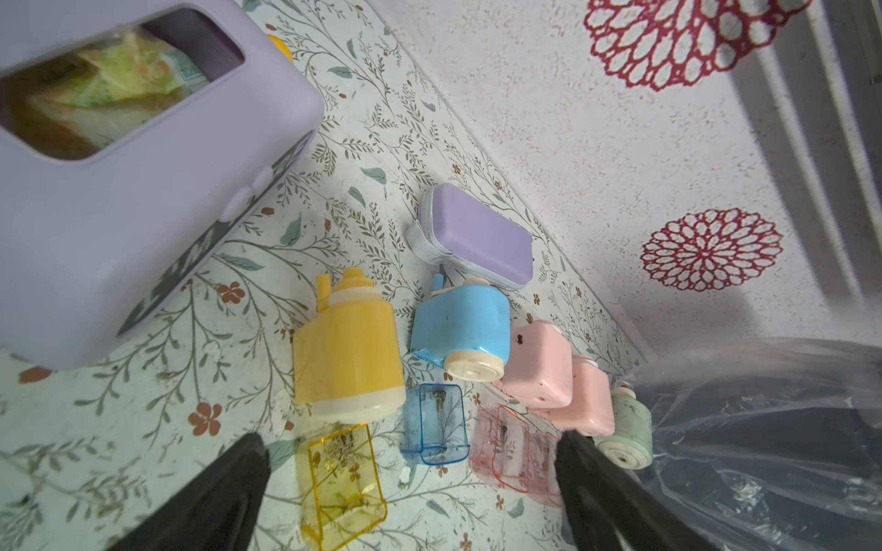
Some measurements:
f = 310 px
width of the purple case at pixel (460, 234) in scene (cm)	7.1
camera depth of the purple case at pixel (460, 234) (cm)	30.4
